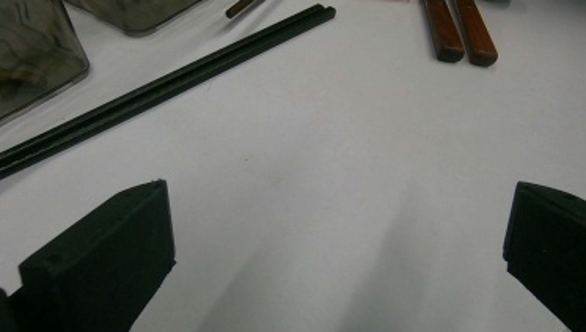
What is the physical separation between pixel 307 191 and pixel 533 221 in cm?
9.3

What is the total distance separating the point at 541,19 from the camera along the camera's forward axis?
27.0 centimetres

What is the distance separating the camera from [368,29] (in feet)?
0.77

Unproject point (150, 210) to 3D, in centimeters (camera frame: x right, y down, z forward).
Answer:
(-3.0, 0.9, 7.4)

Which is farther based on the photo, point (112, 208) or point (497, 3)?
point (497, 3)

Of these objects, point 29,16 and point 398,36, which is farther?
point 398,36

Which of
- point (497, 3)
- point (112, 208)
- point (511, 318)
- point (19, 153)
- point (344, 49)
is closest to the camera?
point (112, 208)

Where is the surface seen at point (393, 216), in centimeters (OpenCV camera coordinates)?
(4.4, 2.2, 14.8)

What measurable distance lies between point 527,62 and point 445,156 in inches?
4.92

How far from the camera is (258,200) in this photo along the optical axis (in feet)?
0.48

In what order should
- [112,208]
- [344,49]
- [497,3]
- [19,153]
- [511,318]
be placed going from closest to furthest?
[112,208] < [511,318] < [19,153] < [344,49] < [497,3]

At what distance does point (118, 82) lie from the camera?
0.589ft

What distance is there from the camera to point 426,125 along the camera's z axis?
184 millimetres

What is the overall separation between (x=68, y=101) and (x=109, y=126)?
27 mm

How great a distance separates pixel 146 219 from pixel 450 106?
0.18m

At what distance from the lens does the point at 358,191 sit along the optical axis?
0.15m

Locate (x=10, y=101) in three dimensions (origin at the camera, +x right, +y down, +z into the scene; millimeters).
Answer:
(-124, -28, 155)

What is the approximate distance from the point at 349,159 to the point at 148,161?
0.09 metres

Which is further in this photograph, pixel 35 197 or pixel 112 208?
pixel 35 197

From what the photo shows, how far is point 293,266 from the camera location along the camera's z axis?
13.1cm

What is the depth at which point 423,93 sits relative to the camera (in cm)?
19.9

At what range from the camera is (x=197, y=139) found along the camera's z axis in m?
0.16

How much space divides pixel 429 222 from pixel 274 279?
0.07m
